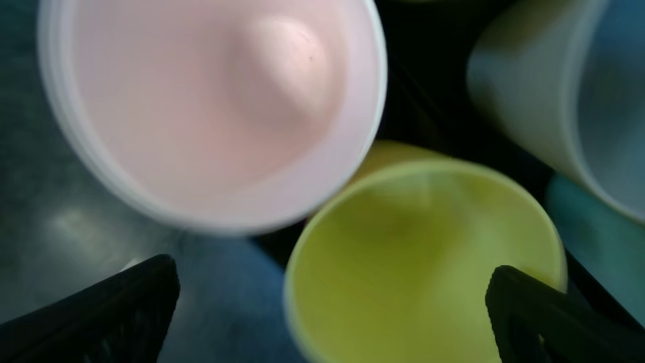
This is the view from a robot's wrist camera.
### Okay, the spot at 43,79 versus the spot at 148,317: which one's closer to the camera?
The spot at 148,317.

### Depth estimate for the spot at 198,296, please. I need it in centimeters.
Around 20.3cm.

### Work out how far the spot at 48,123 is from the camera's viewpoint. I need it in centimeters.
Around 17.4cm.

